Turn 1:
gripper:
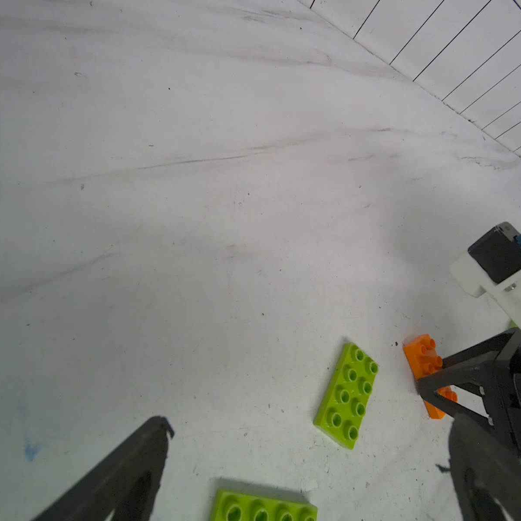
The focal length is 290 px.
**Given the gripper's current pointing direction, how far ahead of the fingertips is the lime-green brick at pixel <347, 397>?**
3.4in

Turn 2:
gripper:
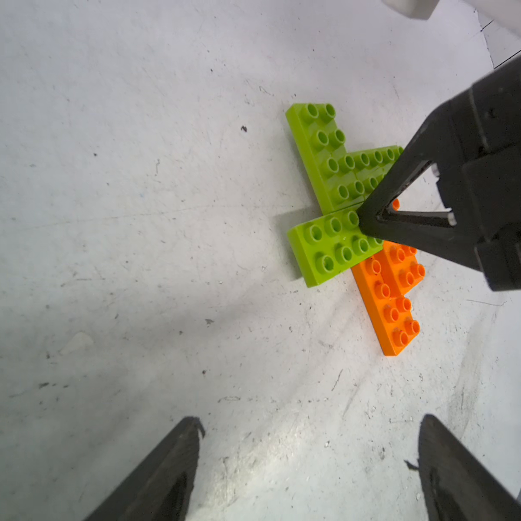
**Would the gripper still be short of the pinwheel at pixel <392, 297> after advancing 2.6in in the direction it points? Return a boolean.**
true

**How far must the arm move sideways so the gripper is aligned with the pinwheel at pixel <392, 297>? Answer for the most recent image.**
2.6in to the right

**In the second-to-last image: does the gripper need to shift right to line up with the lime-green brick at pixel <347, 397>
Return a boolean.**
true

